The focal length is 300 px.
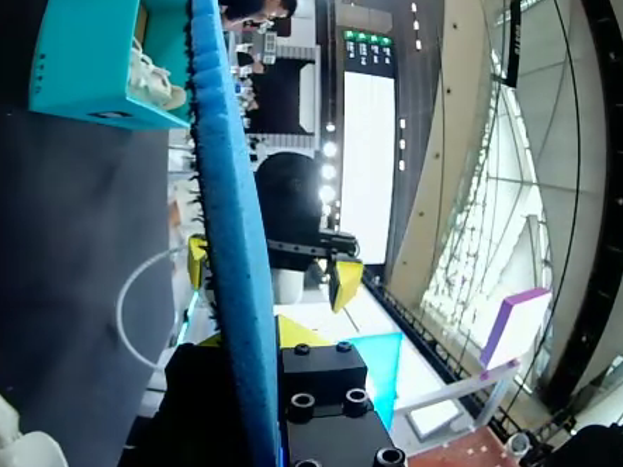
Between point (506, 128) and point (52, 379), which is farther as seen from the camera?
point (506, 128)

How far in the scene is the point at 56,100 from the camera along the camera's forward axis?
203 millimetres

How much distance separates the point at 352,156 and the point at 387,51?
9.385 ft

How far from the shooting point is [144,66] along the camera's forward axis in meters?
0.334

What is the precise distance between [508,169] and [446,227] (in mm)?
1753

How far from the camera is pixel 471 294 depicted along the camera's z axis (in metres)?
4.919

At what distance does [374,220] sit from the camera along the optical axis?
7.037 meters

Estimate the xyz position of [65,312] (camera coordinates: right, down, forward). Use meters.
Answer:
(-0.340, 0.127, 0.305)

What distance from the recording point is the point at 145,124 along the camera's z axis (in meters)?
0.452

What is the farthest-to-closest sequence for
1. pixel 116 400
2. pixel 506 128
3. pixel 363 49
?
pixel 363 49 → pixel 506 128 → pixel 116 400

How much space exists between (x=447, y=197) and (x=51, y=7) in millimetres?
6236

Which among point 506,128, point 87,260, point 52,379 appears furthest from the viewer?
point 506,128

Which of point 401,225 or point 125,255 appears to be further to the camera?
point 401,225

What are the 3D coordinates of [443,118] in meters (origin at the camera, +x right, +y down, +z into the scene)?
(2.726, -2.187, 5.244)

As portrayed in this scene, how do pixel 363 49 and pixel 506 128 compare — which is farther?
pixel 363 49

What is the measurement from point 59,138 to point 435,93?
6379 millimetres

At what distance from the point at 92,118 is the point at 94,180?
0.377ft

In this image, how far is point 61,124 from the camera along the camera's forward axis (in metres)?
0.271

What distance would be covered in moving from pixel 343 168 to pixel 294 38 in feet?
10.949

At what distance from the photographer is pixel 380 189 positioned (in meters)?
6.918

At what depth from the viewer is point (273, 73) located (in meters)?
5.986

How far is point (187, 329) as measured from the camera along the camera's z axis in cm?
401.9

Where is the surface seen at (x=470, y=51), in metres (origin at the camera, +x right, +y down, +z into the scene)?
(3.228, -3.321, 4.348)
